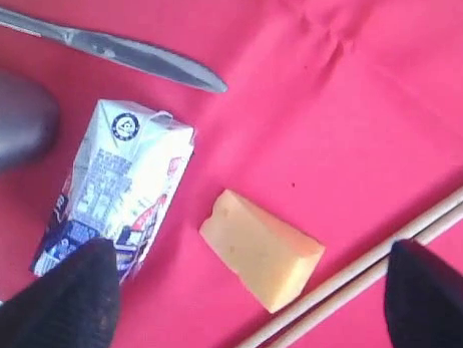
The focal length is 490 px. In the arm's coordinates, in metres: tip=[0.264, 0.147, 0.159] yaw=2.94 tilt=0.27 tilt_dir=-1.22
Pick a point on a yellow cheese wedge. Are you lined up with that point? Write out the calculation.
Yellow cheese wedge: at (271, 256)
Spot straight below the gripper: (290, 158)
Gap right in the picture ≈ -0.006 m
Gap up in the picture ≈ -0.045 m
Picture right, in the arm's axes = (cos(yaw), sin(yaw)) = (cos(2.94), sin(2.94)) = (-0.980, 0.200)
Picture up, in the arm's axes = (-sin(yaw), cos(yaw)) = (-0.200, -0.980)
Move = gap right × picture right + gap up × picture up = -0.006 × (-0.980, 0.200) + (-0.045) × (-0.200, -0.980) = (0.015, 0.043) m
Goal = tip + move = (0.264, 0.147) + (0.015, 0.043) = (0.279, 0.190) m
Distance to move = √(0.015² + 0.043²) = 0.046 m
Lined up (within 0.02 m)? 0.046 ≥ 0.02, so no
